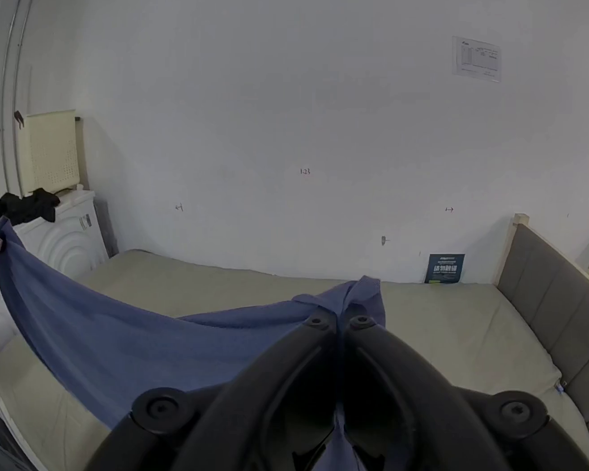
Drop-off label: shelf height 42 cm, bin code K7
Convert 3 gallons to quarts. 12 quarts
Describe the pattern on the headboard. Straight seams dividing it into panels
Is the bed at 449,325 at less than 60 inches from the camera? yes
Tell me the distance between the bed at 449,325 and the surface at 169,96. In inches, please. ~58.9 inches
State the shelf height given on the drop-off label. The shelf height is 42 cm.
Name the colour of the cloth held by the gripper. The cloth is blue.
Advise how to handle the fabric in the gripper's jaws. Keep a firm grip on the fabric and move it slowly so that it doesn't slip or snag.
